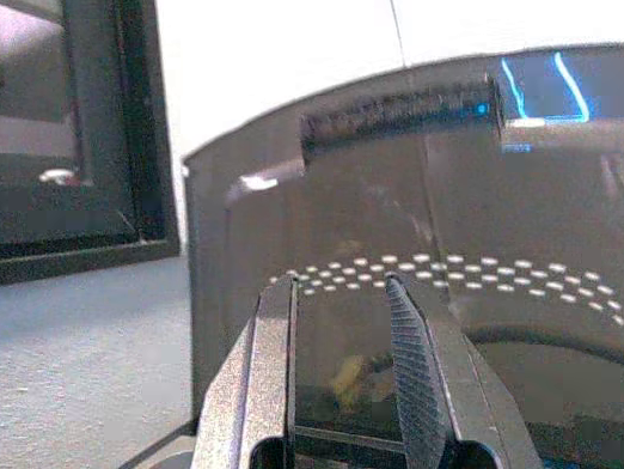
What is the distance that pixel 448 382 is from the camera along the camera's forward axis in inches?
3.01

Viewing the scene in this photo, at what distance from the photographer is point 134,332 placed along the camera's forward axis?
643 mm

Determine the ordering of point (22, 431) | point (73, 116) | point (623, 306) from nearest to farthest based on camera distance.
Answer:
1. point (623, 306)
2. point (22, 431)
3. point (73, 116)

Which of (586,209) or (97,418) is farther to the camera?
(97,418)

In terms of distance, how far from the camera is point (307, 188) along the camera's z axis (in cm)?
41.3

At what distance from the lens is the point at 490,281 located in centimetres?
35.0

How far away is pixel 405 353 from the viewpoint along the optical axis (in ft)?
0.312

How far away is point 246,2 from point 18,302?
1.661 feet

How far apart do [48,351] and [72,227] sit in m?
0.158

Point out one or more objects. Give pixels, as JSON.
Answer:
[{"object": "dark-framed window", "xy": [34, 122]}]

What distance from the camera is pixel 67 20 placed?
24.46 inches

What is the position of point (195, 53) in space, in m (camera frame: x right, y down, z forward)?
(-0.176, -0.273, 0.717)

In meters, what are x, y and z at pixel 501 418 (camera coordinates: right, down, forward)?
(0.027, 0.027, 0.071)

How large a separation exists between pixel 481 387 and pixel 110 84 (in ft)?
2.312

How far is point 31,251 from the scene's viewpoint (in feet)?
1.829

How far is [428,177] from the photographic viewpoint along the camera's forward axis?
14.45 inches

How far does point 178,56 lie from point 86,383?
47.3 centimetres

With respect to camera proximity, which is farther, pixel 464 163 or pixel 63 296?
pixel 63 296
